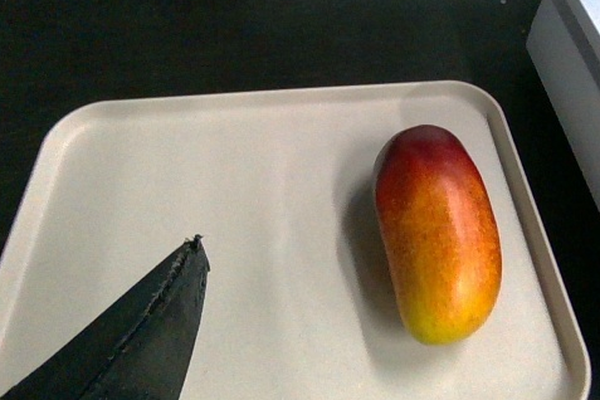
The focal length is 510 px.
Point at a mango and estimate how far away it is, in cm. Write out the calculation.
Pixel: (438, 235)
Opposite edges: (414, 127), (465, 338)
Size in pixels = √((465 - 414)² + (338 - 127)²) = 217 px
Actual size ≈ 11.0 cm
Depth = focal length · actual size / size in pixels = 510 · 11.0 / 217 = 25.9 cm
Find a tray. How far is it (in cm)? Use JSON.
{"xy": [201, 184], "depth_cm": 32.2}
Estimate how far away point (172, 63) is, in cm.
39.4
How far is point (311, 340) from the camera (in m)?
0.261
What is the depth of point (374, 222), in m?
0.302
